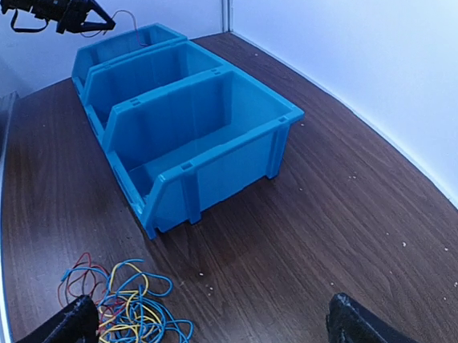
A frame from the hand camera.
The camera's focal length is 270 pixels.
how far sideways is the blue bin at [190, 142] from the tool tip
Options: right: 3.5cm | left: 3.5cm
left: 3.5cm
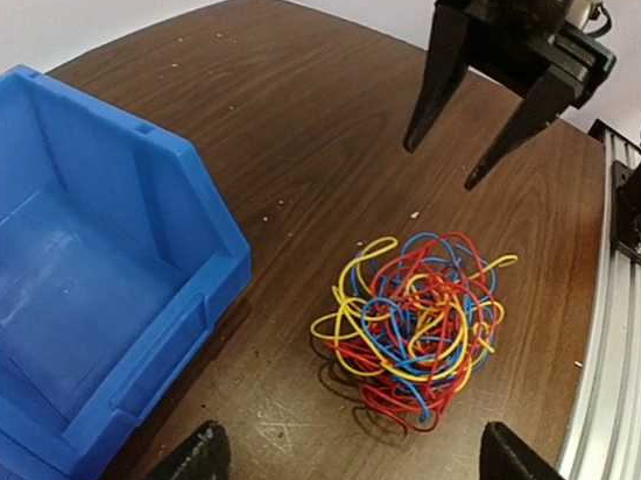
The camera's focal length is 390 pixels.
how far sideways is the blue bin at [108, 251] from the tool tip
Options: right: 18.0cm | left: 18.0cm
left: 18.0cm
